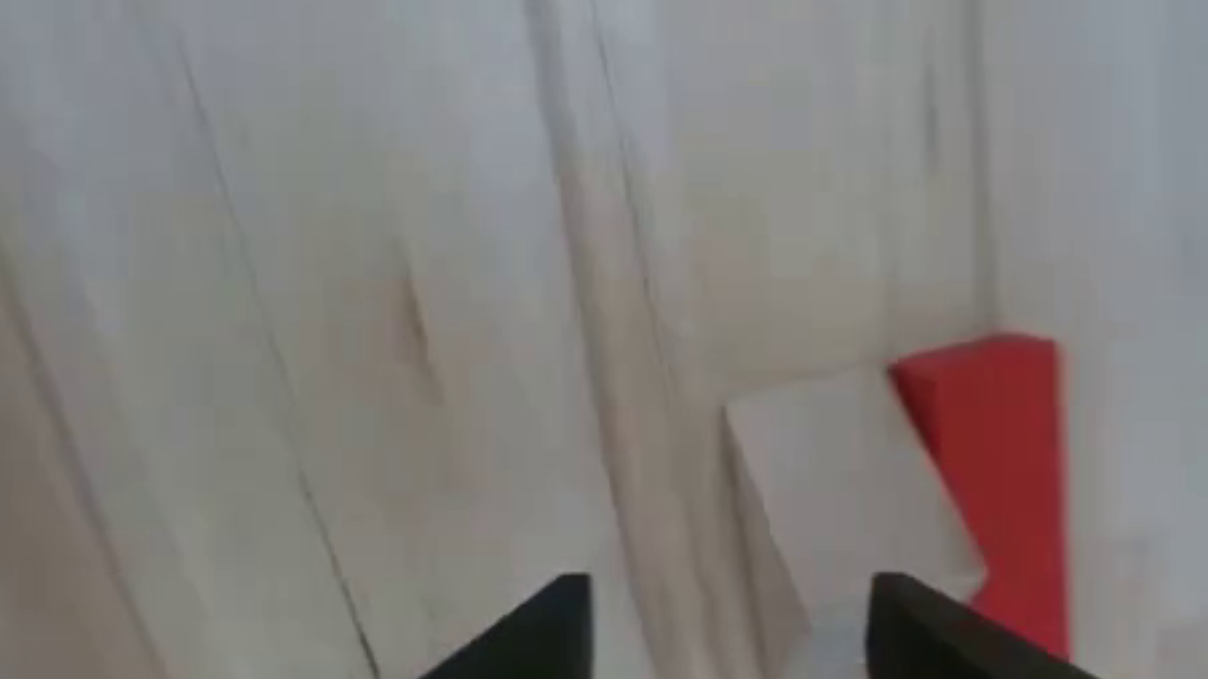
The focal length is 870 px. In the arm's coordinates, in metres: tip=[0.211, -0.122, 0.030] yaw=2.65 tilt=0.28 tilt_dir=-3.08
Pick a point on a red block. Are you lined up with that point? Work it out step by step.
Red block: pixel (992, 474)
Going straight down, the gripper lands at: (664, 531)
Error right in the image ≈ 0.051 m
Error up in the image ≈ 0.010 m
Image right, in the arm's axes = (cos(yaw), sin(yaw)) = (cos(2.65), sin(2.65)) = (-0.882, 0.472)
Image up, in the arm's axes = (-sin(yaw), cos(yaw)) = (-0.472, -0.882)
Move = error right × image right + error up × image up = 0.051 × (-0.882, 0.472) + 0.010 × (-0.472, -0.882) = (-0.050, 0.015) m
Target = tip + move = (0.211, -0.122) + (-0.050, 0.015) = (0.161, -0.107) m
Distance to move = √((-0.050)² + 0.015²) = 0.052 m
Lined up (within 0.02 m)? 0.052 ≥ 0.02, so no
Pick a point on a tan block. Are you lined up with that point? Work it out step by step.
Tan block: pixel (840, 525)
Going straight down, the gripper lands at: (664, 531)
Error right in the image ≈ 0.025 m
Error up in the image ≈ 0.003 m
Image right, in the arm's axes = (cos(yaw), sin(yaw)) = (cos(2.65), sin(2.65)) = (-0.882, 0.472)
Image up, in the arm's axes = (-sin(yaw), cos(yaw)) = (-0.472, -0.882)
Move = error right × image right + error up × image up = 0.025 × (-0.882, 0.472) + 0.003 × (-0.472, -0.882) = (-0.023, 0.009) m
Target = tip + move = (0.211, -0.122) + (-0.023, 0.009) = (0.188, -0.113) m
Distance to move = √((-0.023)² + 0.009²) = 0.025 m
Lined up (within 0.02 m)? 0.025 ≥ 0.02, so no
